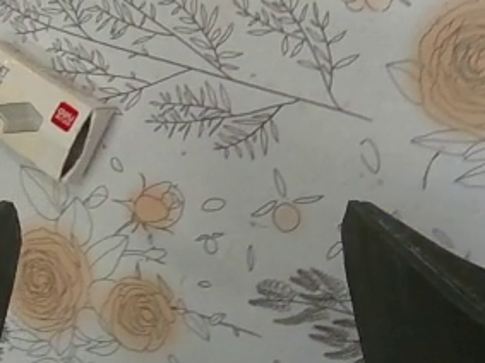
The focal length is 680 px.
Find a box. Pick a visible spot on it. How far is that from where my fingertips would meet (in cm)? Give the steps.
Where the fingertips would meet: at (179, 219), depth ≈ 14.9 cm
Box: at (33, 110), depth ≈ 23.6 cm
Ahead = object depth - fingertip depth = 23.6 - 14.9 = 8.7 cm
Right of the fingertips ≈ -5.2 cm
Down from the fingertips ≈ -2.7 cm
Distance = sqrt(ahead^2 + right^2 + down^2) = sqrt(8.7^2 + (-5.2)^2 + (-2.7)^2) = 10.5 cm
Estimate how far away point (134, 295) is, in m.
0.24
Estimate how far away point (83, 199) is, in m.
0.25
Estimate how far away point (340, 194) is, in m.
0.21
